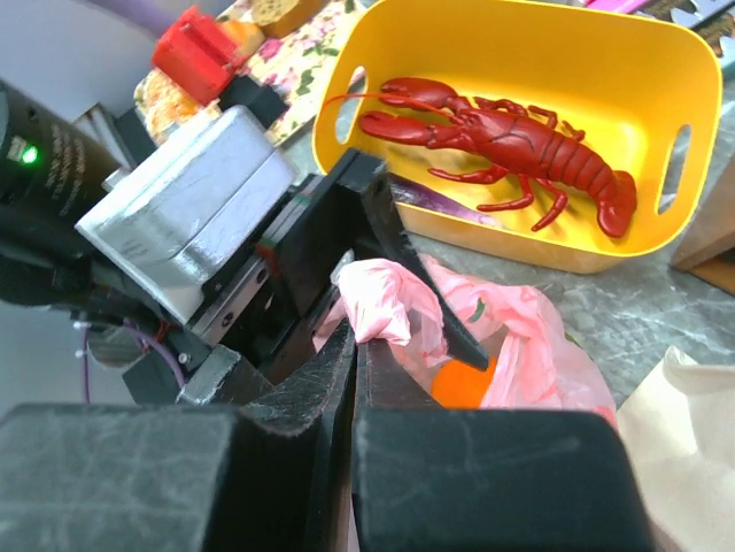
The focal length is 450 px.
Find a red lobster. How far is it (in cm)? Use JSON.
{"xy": [521, 146], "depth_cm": 41.1}
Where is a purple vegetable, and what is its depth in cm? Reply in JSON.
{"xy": [409, 192], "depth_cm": 45.5}
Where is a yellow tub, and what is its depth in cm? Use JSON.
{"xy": [632, 79], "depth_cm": 41.6}
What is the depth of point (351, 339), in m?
0.122
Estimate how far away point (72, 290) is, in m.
0.224
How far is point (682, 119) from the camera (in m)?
0.384
